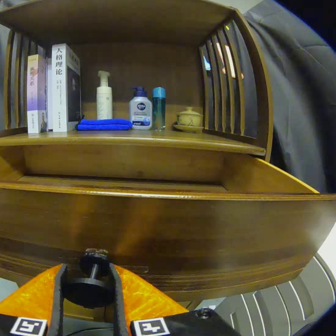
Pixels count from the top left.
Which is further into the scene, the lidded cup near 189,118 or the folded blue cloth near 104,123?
lidded cup
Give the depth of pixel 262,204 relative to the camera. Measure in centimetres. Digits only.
15.3
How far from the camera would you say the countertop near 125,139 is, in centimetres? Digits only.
31.3
